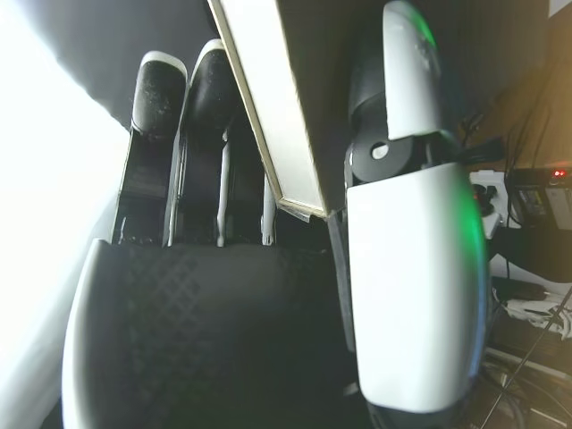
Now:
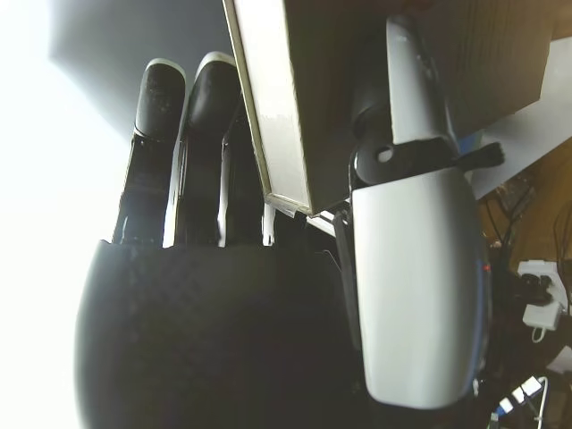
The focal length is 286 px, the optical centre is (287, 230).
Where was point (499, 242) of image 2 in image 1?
hidden
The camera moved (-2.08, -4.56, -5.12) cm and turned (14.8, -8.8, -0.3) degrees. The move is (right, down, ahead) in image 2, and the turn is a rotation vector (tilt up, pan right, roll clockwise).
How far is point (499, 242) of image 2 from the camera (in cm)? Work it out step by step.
In image 1: hidden, so can't triangulate
Depth ≈ 76.9 cm
